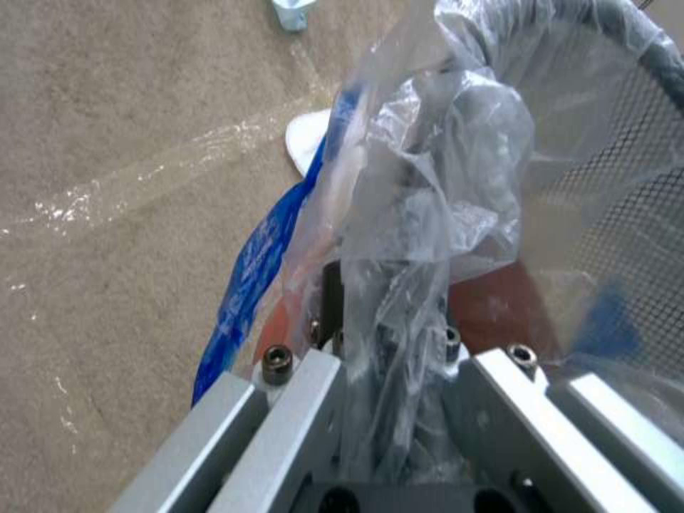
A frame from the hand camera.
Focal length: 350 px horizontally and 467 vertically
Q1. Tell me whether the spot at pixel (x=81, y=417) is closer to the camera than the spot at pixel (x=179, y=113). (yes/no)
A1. Yes.

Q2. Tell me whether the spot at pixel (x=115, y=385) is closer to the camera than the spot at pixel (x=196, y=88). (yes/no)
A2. Yes.

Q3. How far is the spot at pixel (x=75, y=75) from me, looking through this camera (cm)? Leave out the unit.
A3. 41.9

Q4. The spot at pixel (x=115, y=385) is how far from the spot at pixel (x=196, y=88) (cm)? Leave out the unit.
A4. 33.7

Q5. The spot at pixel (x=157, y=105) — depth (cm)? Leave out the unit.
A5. 47.4

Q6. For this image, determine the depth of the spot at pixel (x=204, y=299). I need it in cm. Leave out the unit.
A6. 43.1

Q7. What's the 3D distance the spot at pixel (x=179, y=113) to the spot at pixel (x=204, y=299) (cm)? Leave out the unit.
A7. 21.1

